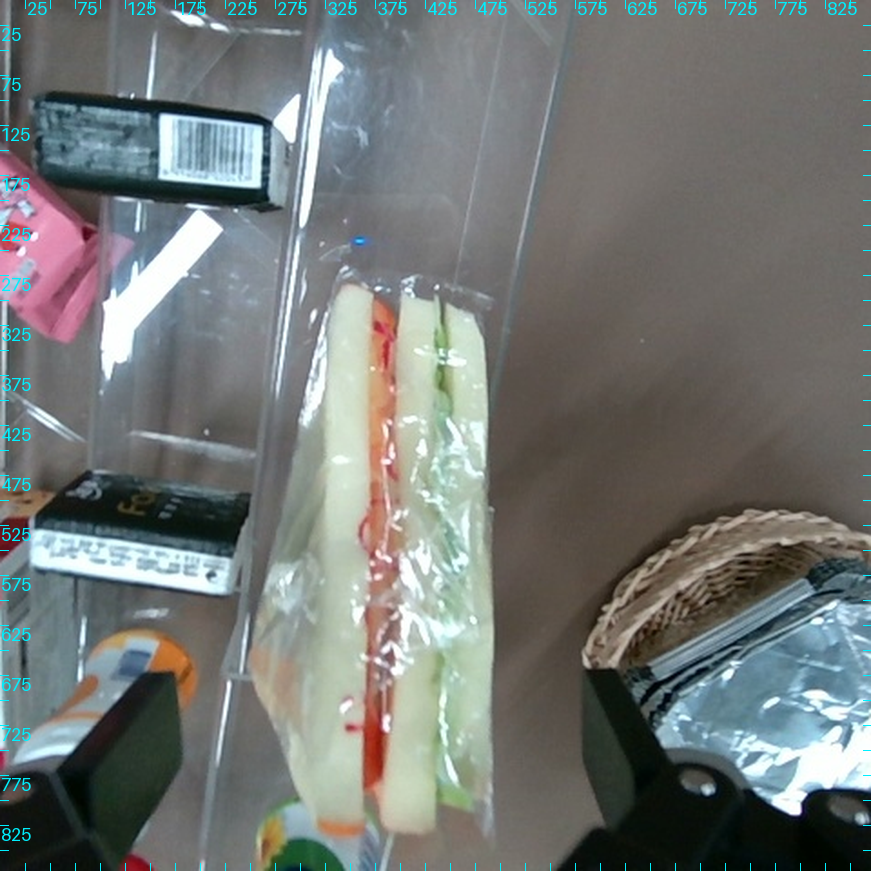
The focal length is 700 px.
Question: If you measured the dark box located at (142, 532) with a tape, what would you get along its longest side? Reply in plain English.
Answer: 7 centimetres end to end.

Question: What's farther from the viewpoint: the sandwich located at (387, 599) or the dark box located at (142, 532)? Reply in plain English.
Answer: My answer is the dark box.

